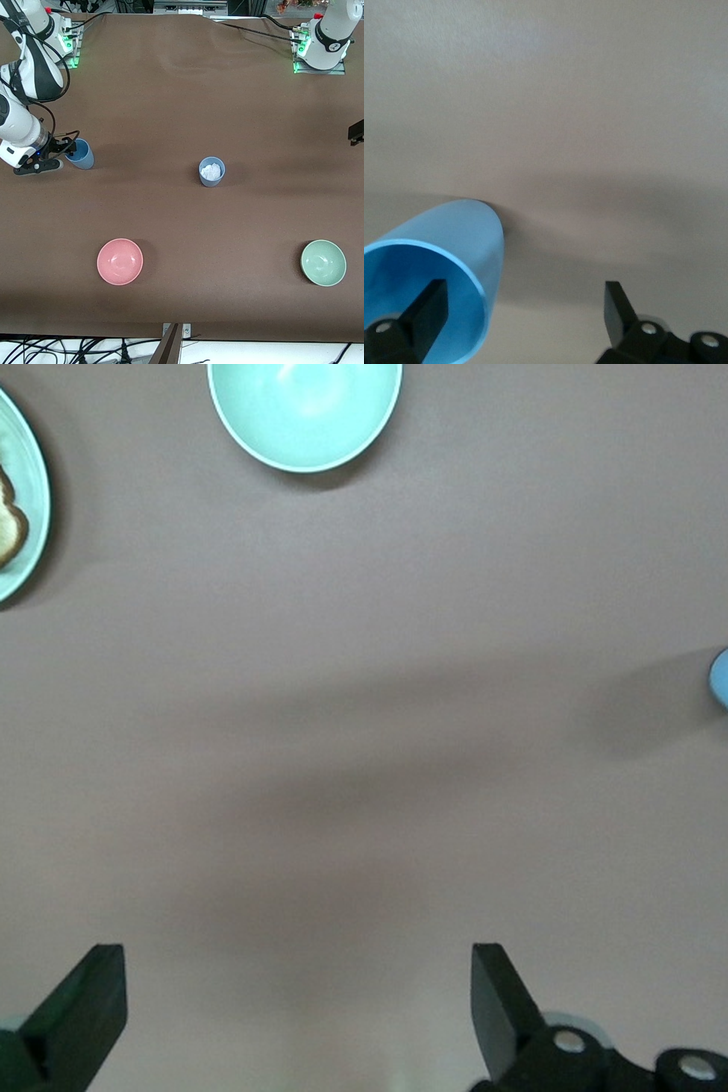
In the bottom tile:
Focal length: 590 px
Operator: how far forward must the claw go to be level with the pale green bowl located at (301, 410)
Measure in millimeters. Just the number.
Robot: 312
